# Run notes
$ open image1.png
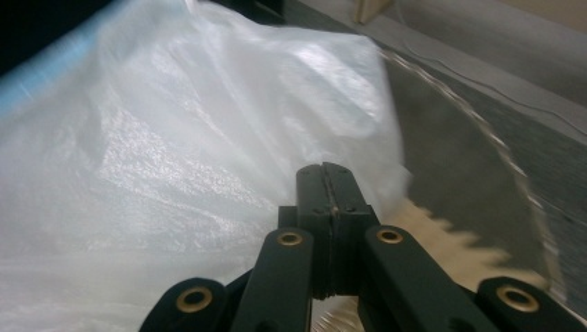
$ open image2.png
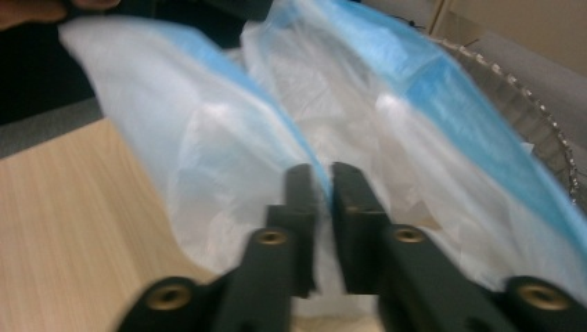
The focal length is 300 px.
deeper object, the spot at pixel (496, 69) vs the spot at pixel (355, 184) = spot at pixel (496, 69)
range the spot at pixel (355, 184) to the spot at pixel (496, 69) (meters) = 0.2
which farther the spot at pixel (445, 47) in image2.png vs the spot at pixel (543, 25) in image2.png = spot at pixel (543, 25) in image2.png
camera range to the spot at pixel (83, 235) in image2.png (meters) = 0.4
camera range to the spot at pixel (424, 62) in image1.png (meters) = 1.4
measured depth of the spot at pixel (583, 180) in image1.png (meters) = 1.1
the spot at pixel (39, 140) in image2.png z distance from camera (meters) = 1.2
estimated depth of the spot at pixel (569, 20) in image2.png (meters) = 1.1
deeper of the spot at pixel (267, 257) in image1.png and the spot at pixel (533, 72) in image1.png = spot at pixel (533, 72) in image1.png
